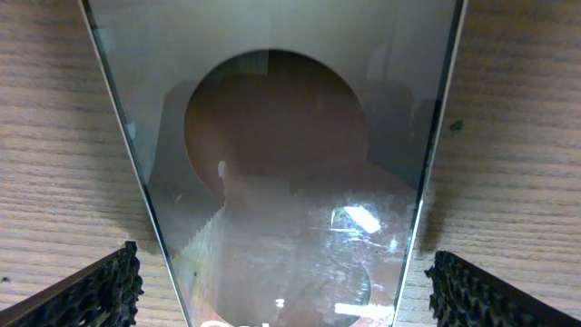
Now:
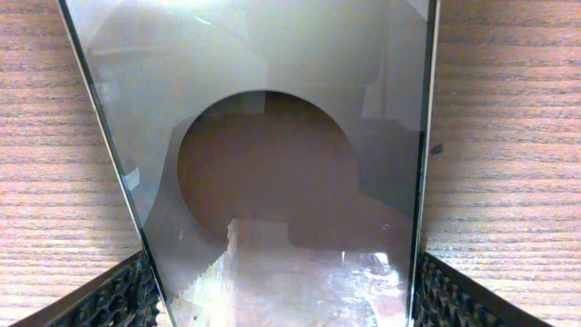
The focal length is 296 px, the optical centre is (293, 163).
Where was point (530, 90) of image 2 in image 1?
[559, 72]
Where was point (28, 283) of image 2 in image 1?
[33, 229]
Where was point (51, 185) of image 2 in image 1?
[57, 132]
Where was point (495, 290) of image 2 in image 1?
[488, 265]
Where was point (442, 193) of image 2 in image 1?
[453, 171]
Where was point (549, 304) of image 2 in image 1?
[535, 282]
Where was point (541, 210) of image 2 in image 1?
[546, 194]
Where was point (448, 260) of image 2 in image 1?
[450, 235]
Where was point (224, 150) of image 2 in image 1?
[241, 109]
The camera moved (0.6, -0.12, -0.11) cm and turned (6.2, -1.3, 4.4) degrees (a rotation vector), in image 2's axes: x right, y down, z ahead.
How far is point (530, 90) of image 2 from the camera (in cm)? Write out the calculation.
Same point in image 1: (559, 72)
Lens distortion: small
Without the rotation = (559, 72) rotated by (-6.2, 1.3, -4.4) degrees = (556, 85)
Shift in x = 556 - 530 = 26 px
Pixels from centre = 556 - 293 = 263 px
Depth = (focal length * move right - pixels from centre * move ahead) / shift = (296 * 0.6 - 263 * (-0.11)) / 26 = (177.6 - (-28.93)) / 26 = 206.53 / 26 = 7.9 cm
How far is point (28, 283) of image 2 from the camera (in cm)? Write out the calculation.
Same point in image 1: (33, 229)
Lens distortion: small
Without the rotation = (33, 229) rotated by (-6.2, 1.3, -4.4) degrees = (43, 282)
Shift in x = 43 - 28 = 15 px
Pixels from centre = 43 - 293 = -250 px
Depth = (focal length * move right - pixels from centre * move ahead) / shift = (296 * 0.6 - (-250) * (-0.11)) / 15 = (177.6 - 27.5) / 15 = 150.1 / 15 = 10.0 cm
